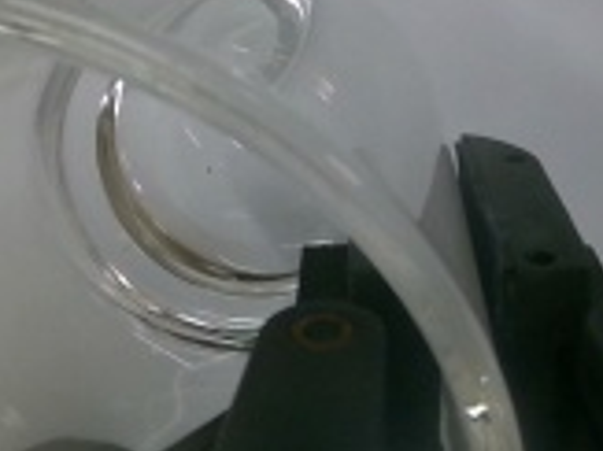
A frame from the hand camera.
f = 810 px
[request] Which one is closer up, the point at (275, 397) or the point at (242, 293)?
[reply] That's the point at (275, 397).
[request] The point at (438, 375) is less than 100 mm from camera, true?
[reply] yes
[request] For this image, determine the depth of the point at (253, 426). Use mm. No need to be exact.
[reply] The point at (253, 426) sits about 62 mm away.
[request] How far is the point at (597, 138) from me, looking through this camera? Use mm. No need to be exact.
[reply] 160 mm from the camera.
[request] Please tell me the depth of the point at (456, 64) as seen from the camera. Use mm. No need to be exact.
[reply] It's about 172 mm away.
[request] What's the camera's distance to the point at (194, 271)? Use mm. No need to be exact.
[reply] 154 mm from the camera.
